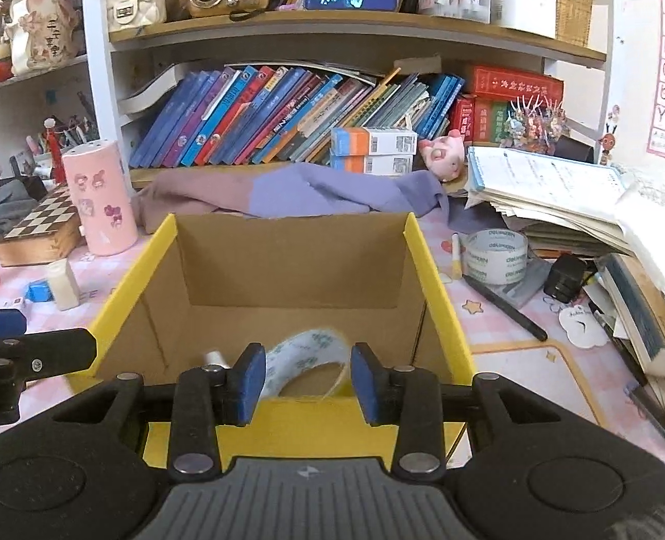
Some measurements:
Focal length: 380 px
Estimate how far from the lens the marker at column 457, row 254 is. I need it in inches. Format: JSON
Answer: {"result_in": 20.7}
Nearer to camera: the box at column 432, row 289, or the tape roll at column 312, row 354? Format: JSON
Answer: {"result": "box"}
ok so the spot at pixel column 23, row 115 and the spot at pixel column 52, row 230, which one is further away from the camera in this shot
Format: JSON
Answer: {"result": "spot at pixel column 23, row 115"}
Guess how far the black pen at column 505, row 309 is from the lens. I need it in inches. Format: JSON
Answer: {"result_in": 16.7}
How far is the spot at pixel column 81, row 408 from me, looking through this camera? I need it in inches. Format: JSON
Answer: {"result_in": 2.7}
